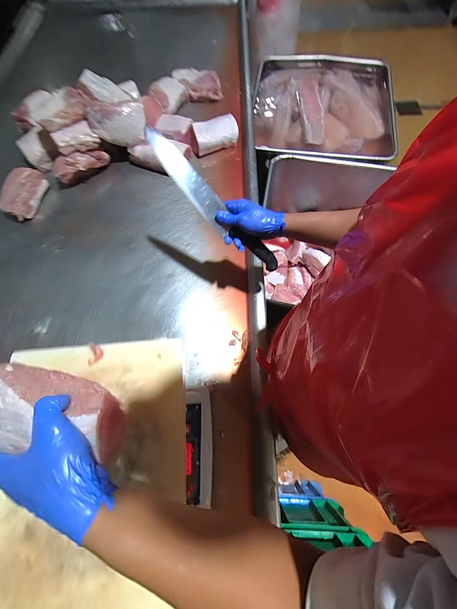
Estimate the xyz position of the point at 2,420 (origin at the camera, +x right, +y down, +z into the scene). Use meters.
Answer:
(-0.233, 0.119, 0.254)

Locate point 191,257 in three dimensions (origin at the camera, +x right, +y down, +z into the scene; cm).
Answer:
(-10.8, -13.9, 69.7)

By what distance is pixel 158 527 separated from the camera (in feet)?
0.719

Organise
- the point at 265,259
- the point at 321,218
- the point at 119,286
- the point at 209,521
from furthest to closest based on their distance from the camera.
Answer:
the point at 119,286 > the point at 265,259 > the point at 321,218 > the point at 209,521

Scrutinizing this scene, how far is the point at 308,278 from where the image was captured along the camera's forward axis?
116.2cm

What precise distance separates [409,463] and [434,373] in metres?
0.047

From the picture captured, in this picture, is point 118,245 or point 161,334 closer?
point 161,334

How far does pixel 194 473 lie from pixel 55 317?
52.1 centimetres

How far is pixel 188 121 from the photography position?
828mm

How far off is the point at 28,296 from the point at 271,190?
98.9 centimetres

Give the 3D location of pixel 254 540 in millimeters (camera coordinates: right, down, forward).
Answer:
(23, 216, 233)

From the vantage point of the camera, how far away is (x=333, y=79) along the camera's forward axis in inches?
48.21

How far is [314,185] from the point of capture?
1.046m

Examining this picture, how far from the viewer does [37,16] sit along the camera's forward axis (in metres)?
1.407

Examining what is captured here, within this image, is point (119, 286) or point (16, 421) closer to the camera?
point (16, 421)

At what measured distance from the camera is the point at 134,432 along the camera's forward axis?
38.2 cm

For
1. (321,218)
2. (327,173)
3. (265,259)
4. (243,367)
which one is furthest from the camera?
(327,173)

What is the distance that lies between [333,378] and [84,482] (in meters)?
0.231

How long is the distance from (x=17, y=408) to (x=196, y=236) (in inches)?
22.76

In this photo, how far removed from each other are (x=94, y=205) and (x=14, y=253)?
0.282 meters

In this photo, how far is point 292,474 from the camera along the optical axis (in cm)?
123.8

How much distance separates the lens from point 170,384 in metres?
0.406
